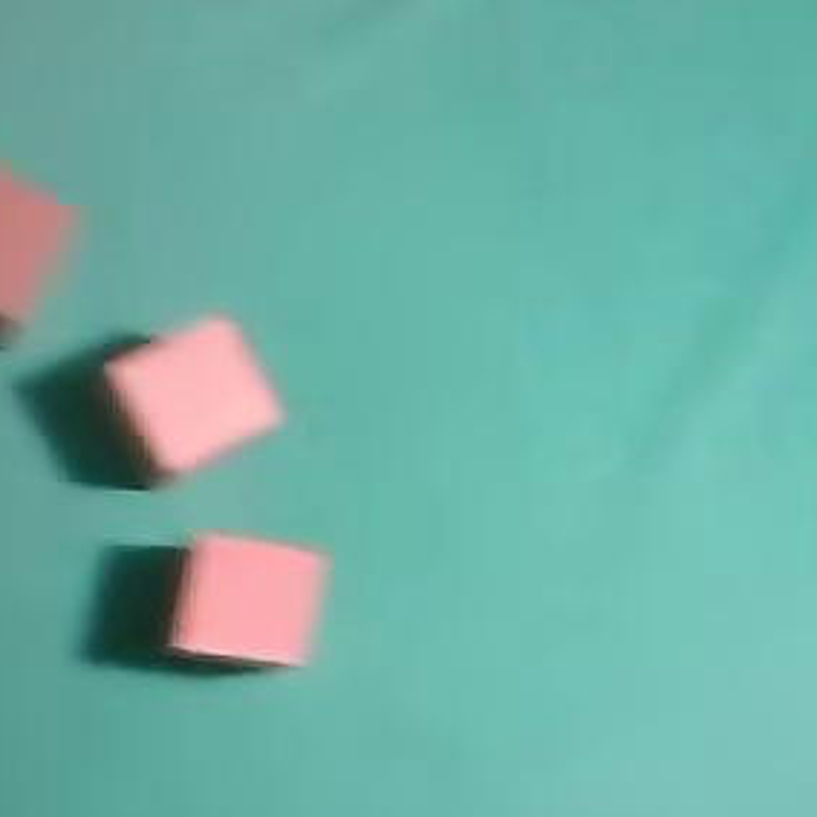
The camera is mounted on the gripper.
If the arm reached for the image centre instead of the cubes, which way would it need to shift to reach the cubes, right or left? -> left
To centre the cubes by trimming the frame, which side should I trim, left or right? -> right
